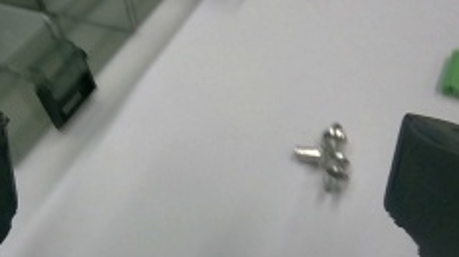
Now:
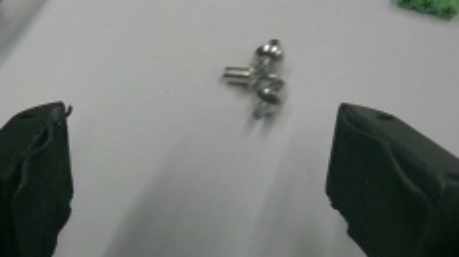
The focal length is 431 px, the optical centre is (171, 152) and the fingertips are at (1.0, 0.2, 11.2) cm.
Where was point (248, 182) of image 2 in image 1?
[319, 245]
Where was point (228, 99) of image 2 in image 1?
[300, 175]
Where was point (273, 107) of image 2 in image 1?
[341, 183]
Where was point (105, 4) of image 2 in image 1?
[185, 91]
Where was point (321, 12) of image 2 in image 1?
[375, 100]
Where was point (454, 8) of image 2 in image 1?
out of view
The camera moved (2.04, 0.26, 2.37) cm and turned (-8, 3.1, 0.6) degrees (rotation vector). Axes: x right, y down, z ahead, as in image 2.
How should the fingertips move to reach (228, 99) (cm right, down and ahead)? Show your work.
Match in image 1: (300, 175)
Lens distortion: small
Corrected for the turn = (300, 175) rotated by (8, -3.1, -0.6) degrees = (275, 114)
Parallax in x = 275 - 228 = 47 px
Pixels from centre = 275 - 171 = 104 px
Depth = (focal length * move right - pixels from centre * move ahead) / parallax = (431 * 2.04 - 104 * 2.37) / 47 = (879.24 - 246.48) / 47 = 632.76 / 47 = 13.5 cm
Right of the camera = (x - centre x) * depth / focal length = (228 - 171) * 13.5 / 431 = 1.8 cm
Down from the camera = (y - centre y) * depth / focal length = (99 - 152) * 13.5 / 431 = -1.7 cm
Offset = (right, down, depth) - fingertips = (1.8, -1.7, 13.5) - (1.0, 0.2, 11.2) = (0.8, -1.9, 2.3) cm
If I closed now, would that point be between the fingertips? no
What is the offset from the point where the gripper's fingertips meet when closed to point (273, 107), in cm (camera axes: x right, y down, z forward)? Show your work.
Match in image 1: (341, 183)
Lens distortion: small
Corrected for the turn = (341, 183) rotated by (8, -3.1, -0.6) degrees = (315, 121)
Parallax in x = 315 - 273 = 42 px
Pixels from centre = 315 - 171 = 144 px
Depth = (focal length * move right - pixels from centre * move ahead) / parallax = (431 * 2.04 - 144 * 2.37) / 42 = (879.24 - 341.28) / 42 = 537.96 / 42 = 12.8 cm
Right of the camera = (x - centre x) * depth / focal length = (273 - 171) * 12.8 / 431 = 3.0 cm
Down from the camera = (y - centre y) * depth / focal length = (107 - 152) * 12.8 / 431 = -1.3 cm
Offset = (right, down, depth) - fingertips = (3.0, -1.3, 12.8) - (1.0, 0.2, 11.2) = (2.0, -1.5, 1.6) cm
If I closed now, would that point be between the fingertips? no
